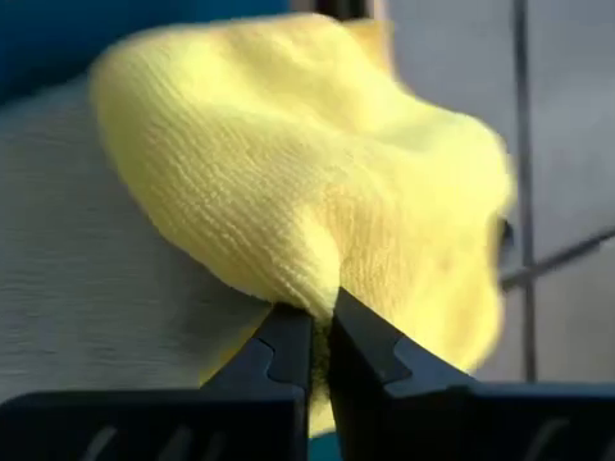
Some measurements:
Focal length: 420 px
- the pale grey cloth near (16, 256) distance from lens: 14.5 cm
- the point at (192, 91) distance from lens: 11.0 cm
- the point at (301, 91) distance from lens: 13.4 cm
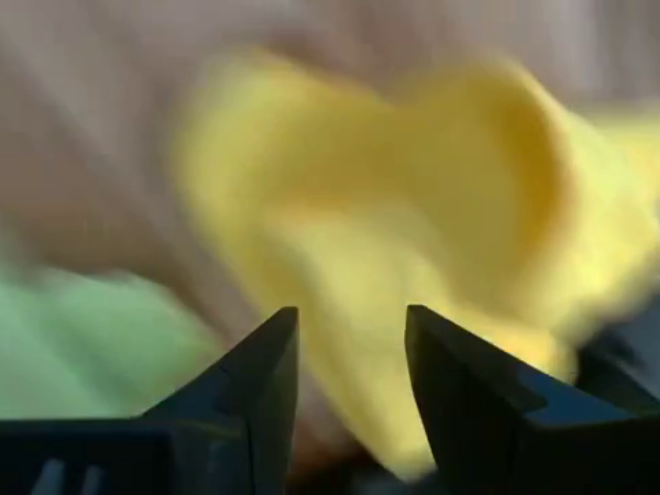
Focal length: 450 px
- the point at (484, 444) distance from lens: 6.8 cm
- the point at (398, 227) distance from lens: 18.8 cm
- the point at (608, 407) distance from lens: 6.2 cm
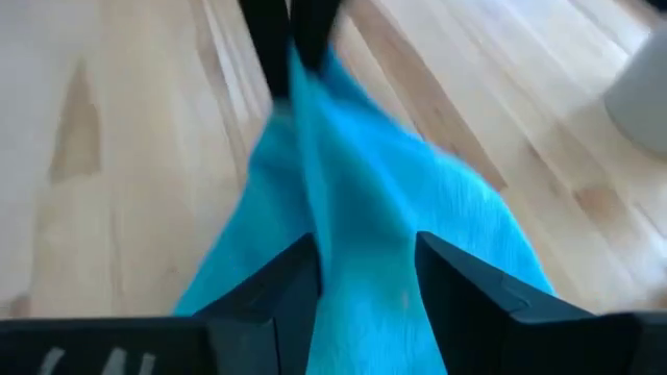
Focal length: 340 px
- the point at (169, 41) distance from lens: 29.4 cm
- the point at (249, 143) distance from lens: 24.8 cm
- the point at (163, 207) distance from lens: 21.5 cm
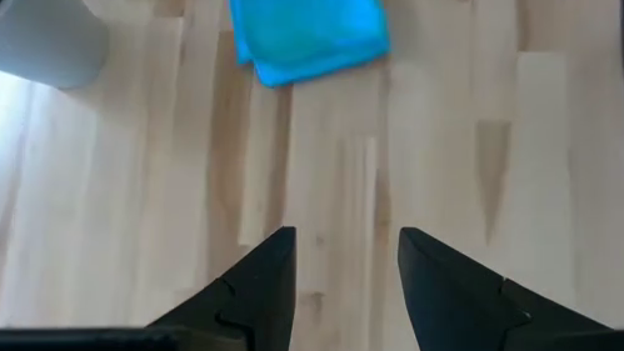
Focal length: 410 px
- the point at (60, 139) distance from lens: 46.0 cm
- the blue towel near (308, 11) distance from lens: 40.6 cm
- the point at (444, 156) distance from lens: 38.6 cm
